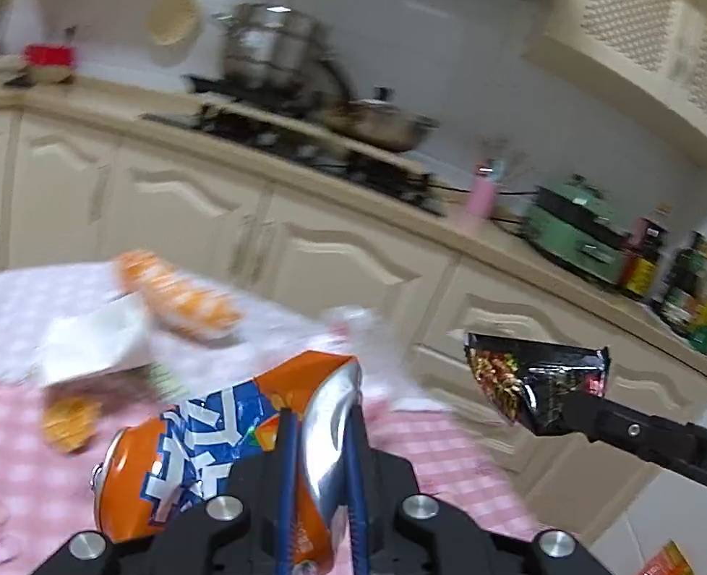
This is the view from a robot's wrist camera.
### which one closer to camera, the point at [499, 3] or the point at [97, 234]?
point at [97, 234]

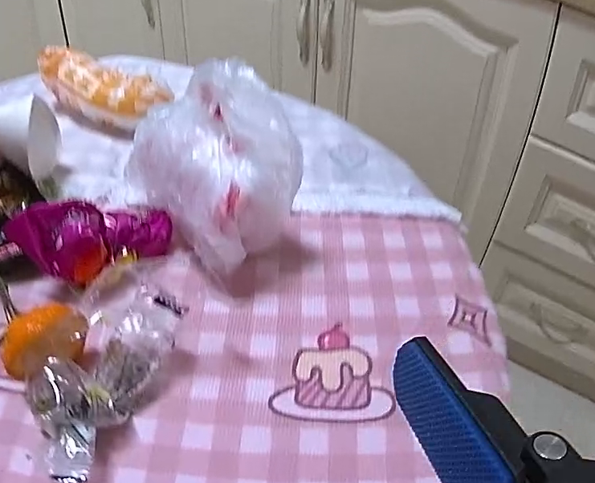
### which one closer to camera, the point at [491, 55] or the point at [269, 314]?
point at [269, 314]

